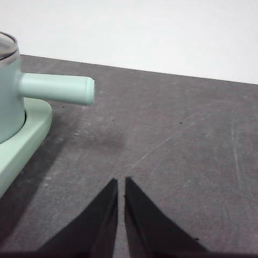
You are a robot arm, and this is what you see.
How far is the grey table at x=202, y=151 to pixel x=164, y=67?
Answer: 39.3 centimetres
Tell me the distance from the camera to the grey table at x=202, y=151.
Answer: 39.4 centimetres
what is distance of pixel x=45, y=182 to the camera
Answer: 29.6 centimetres
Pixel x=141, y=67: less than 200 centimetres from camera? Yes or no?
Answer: Yes
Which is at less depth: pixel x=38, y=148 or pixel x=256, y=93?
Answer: Pixel x=38, y=148
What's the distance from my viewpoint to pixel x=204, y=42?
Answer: 67.8 centimetres
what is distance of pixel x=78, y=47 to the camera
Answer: 71.6 centimetres
